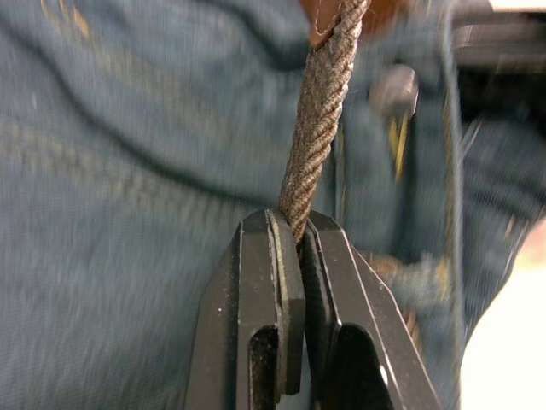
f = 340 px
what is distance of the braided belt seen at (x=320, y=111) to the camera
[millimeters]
Estimated at 76mm.

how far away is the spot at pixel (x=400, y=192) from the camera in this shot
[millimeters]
The camera is 132mm from the spot at pixel (x=400, y=192).

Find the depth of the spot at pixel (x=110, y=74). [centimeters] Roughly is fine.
Roughly 12cm.

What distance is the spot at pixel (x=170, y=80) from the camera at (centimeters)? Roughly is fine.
About 13cm.

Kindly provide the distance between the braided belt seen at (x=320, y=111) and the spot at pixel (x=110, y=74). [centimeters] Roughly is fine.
My estimate is 9cm.

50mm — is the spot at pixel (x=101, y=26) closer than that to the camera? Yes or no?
no

